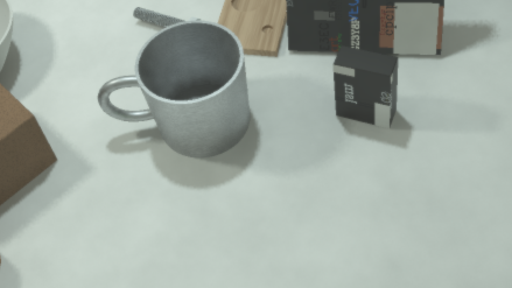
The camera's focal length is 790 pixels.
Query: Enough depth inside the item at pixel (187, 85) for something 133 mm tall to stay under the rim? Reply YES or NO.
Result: NO
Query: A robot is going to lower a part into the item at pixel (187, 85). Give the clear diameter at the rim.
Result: Roughly 85 mm
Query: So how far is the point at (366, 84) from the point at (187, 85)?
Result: Roughly 172 mm
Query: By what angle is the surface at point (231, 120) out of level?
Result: Roughly 87 degrees
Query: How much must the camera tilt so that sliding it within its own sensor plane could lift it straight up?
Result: Roughly 54 degrees
